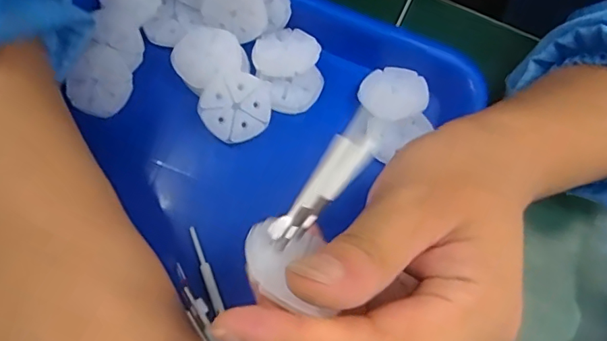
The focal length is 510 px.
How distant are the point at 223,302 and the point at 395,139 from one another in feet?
0.43

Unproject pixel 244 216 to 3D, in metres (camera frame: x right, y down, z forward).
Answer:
(-0.033, 0.025, 0.281)

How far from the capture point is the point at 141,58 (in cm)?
29.0

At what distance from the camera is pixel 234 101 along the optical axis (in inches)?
11.01

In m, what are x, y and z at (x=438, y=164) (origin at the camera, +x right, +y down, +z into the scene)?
(0.049, -0.002, 0.185)

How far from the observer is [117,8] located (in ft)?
0.94

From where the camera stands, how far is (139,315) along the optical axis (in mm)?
185

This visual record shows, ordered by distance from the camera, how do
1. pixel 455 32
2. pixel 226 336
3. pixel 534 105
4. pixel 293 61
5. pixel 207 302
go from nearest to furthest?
pixel 226 336, pixel 534 105, pixel 207 302, pixel 293 61, pixel 455 32

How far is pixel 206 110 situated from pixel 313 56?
0.07m

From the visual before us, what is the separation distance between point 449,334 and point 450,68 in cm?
18.3

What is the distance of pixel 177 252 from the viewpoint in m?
0.27

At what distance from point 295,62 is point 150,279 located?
147 millimetres

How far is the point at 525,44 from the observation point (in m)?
0.30

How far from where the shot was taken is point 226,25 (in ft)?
0.97

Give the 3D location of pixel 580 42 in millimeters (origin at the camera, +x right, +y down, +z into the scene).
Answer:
(141, -66, 260)

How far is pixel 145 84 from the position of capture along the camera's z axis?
0.29 metres

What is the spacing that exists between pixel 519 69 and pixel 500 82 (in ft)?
0.04

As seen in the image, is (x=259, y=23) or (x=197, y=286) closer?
(x=197, y=286)

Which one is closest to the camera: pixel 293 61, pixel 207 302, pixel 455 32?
pixel 207 302

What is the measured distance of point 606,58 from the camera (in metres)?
0.25

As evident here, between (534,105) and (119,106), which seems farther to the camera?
(119,106)

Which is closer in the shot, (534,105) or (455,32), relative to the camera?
(534,105)

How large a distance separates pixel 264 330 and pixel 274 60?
176mm
